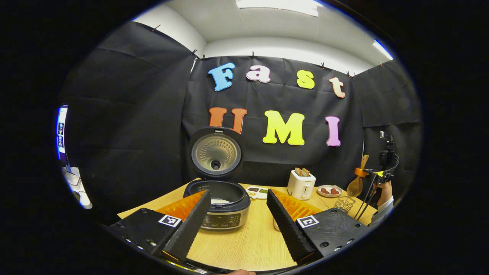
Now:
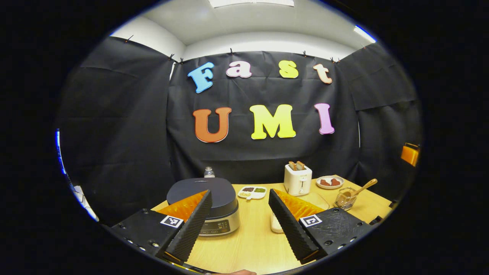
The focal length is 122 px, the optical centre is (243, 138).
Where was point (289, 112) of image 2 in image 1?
[301, 121]
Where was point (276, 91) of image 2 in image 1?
[291, 99]
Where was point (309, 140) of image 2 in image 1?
[316, 150]
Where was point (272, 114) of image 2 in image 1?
[285, 121]
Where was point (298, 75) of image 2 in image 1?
[314, 86]
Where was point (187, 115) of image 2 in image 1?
[203, 111]
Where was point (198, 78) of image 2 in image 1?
[218, 77]
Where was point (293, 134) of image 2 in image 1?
[302, 143]
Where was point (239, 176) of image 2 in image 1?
[246, 176]
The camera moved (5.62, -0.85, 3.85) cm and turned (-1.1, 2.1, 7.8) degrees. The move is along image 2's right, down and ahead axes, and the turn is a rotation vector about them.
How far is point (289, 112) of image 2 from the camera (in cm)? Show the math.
Same point in image 1: (301, 121)
Lens distortion: too large to triangulate
Estimated depth ≈ 87.4 cm
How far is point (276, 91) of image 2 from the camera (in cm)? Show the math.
Same point in image 1: (291, 99)
Lens distortion: too large to triangulate
Estimated depth ≈ 87.9 cm
